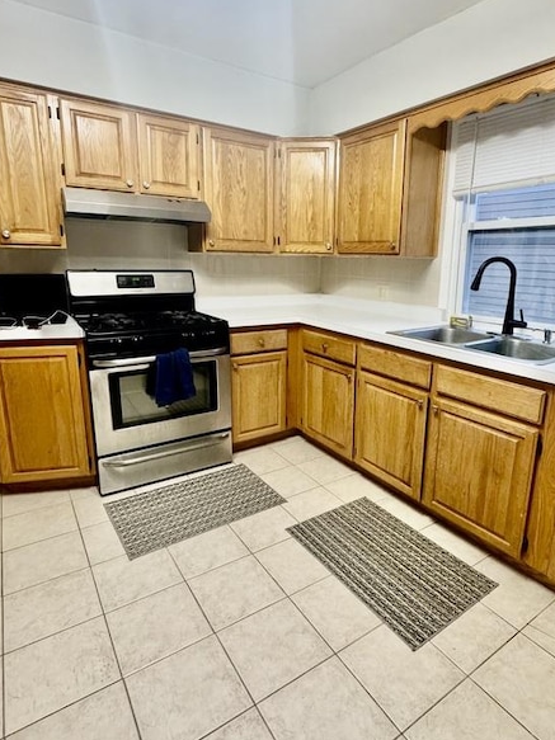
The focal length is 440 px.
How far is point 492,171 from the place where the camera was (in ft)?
7.70

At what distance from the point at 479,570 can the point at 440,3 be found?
8.83 feet

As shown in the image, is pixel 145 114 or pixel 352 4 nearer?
pixel 352 4

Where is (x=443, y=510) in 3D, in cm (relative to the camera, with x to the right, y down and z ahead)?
(83, 69, 214)

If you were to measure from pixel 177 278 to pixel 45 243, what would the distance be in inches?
32.4

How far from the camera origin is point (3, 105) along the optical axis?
2.34 m

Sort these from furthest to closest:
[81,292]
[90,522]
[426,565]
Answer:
[81,292], [90,522], [426,565]

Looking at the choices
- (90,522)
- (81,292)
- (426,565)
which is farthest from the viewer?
(81,292)

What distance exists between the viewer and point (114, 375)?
246cm

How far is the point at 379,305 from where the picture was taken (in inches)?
124

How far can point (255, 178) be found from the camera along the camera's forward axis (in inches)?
119

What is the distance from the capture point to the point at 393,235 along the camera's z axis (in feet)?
8.63

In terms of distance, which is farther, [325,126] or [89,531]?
[325,126]

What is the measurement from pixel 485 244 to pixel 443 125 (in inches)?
30.6

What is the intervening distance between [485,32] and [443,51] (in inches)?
10.0

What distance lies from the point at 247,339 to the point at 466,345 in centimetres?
135

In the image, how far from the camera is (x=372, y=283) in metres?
3.22

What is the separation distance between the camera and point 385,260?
3092mm

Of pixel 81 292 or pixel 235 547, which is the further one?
pixel 81 292

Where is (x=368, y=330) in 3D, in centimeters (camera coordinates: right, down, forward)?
(53, -23, 246)

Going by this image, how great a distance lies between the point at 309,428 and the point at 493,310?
1428 mm

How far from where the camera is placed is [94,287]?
9.22ft

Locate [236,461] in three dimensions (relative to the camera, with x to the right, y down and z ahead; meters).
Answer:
(-0.25, 0.59, 2.96)
